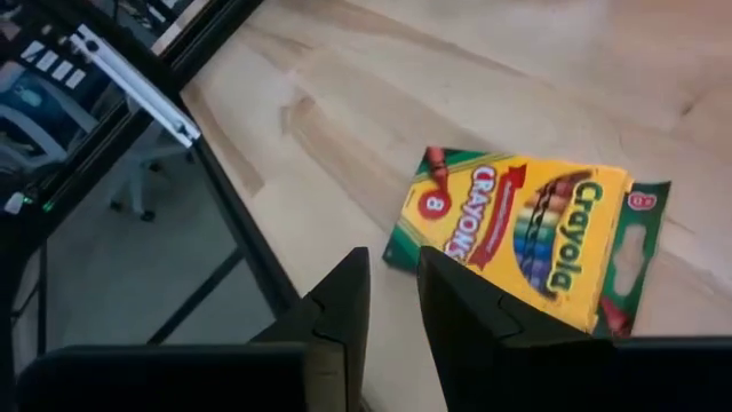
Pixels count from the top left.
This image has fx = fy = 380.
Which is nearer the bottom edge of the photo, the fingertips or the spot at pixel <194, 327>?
The spot at pixel <194, 327> is closer to the bottom edge than the fingertips.

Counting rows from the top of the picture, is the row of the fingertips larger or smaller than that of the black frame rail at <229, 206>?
The row number is larger for the fingertips.

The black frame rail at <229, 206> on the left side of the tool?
Yes.

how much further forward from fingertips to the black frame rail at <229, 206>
That'd be 7.1 in.

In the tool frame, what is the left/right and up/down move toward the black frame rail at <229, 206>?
It's 4.7 in left and 2.0 in down in the gripper's frame.

